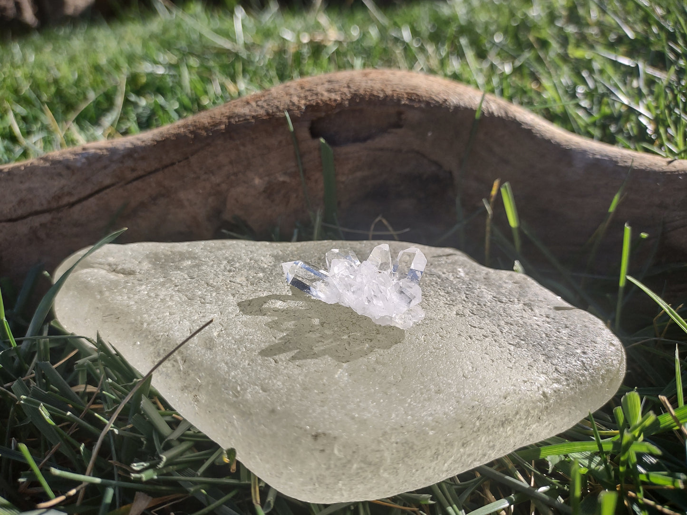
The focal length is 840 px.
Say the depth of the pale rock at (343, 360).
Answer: Depth: 22 cm.
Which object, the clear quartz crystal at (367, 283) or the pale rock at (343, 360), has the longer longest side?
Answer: In real life, the pale rock.
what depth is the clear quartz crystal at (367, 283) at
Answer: That's 23 cm.
